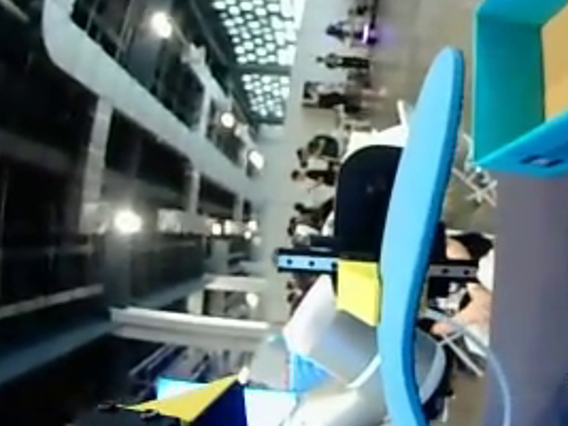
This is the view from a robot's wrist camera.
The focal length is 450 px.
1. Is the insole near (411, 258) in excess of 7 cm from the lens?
Yep
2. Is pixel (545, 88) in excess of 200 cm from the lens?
Nope
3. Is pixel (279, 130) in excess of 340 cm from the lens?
Yep
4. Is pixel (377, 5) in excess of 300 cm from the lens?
Yep
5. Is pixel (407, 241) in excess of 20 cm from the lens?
Nope
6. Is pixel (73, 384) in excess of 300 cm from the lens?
Yep
